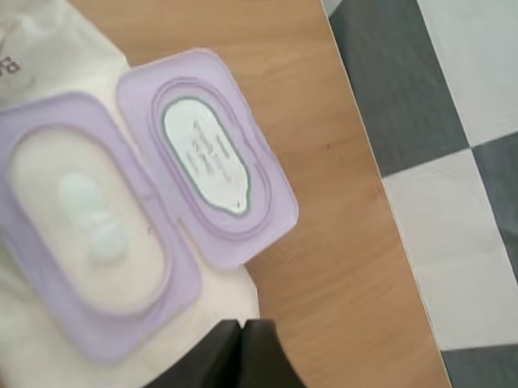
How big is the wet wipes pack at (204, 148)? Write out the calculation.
Physical size ≈ 11.0 cm
Edge pixels: (158, 61), (259, 251)
Size in pixels = sqrt((259 - 158)^2 + (251 - 61)^2) = 215 px
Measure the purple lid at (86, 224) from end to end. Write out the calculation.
Physical size ≈ 11.0 cm
Edge pixels: (11, 109), (155, 331)
Size in pixels = sqrt((155 - 11)^2 + (331 - 109)^2) = 265 px
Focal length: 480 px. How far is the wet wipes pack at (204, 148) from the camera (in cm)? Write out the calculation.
Depth = focal length * physical size / size in pixels = 480 * 11.0 / 215 = 24.6 cm
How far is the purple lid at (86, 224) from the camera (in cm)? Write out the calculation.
Depth = focal length * physical size / size in pixels = 480 * 11.0 / 265 = 19.9 cm
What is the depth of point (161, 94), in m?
0.24
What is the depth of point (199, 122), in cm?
25.1
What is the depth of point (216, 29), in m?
0.34
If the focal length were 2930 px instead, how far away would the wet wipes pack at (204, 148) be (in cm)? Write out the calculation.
Depth = focal length * physical size / size in pixels = 2930 * 11.0 / 215 = 149.9 cm
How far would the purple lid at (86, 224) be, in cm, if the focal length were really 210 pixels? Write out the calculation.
Depth = focal length * physical size / size in pixels = 210 * 11.0 / 265 = 8.7 cm
